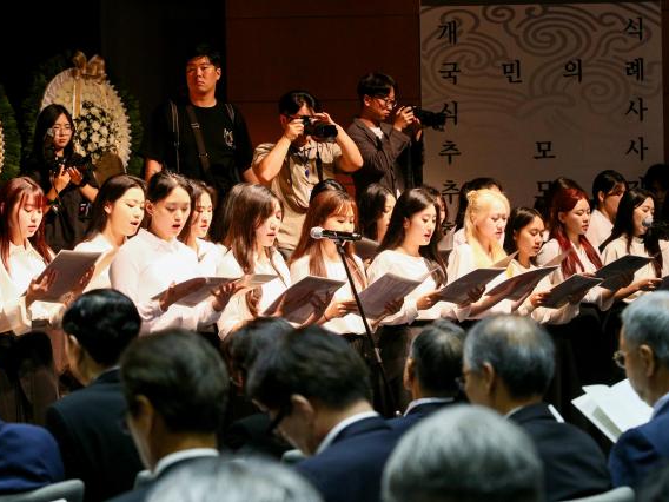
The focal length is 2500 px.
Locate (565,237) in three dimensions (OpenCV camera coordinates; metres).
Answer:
(1.21, -0.07, 13.04)

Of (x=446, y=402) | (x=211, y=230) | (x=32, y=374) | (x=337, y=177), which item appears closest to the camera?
(x=446, y=402)

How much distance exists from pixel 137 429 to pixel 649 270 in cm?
916

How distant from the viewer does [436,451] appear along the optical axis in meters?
3.04

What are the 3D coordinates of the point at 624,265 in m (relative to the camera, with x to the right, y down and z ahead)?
(1.36, 0.07, 11.70)

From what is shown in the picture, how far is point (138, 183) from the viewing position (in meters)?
10.4

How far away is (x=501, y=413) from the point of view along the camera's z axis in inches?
222

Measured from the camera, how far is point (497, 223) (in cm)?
1180

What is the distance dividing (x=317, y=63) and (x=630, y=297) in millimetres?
4863

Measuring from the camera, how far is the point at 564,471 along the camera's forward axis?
5307 millimetres

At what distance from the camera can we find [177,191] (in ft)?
33.3

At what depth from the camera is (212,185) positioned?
12.9m

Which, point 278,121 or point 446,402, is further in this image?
point 278,121

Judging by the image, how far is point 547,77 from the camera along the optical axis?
1740 cm

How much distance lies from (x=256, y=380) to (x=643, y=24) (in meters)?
12.6

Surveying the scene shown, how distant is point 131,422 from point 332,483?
0.41 m

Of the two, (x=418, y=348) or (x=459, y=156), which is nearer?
(x=418, y=348)

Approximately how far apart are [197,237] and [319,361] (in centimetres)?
618

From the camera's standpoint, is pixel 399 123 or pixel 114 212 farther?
pixel 399 123

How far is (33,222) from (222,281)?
1.37 meters

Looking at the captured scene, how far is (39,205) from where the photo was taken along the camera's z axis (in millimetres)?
10265

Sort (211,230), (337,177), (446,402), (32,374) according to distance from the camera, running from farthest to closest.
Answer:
(337,177) → (211,230) → (32,374) → (446,402)

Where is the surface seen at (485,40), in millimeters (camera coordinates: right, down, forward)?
(1052, -1462, 17340)
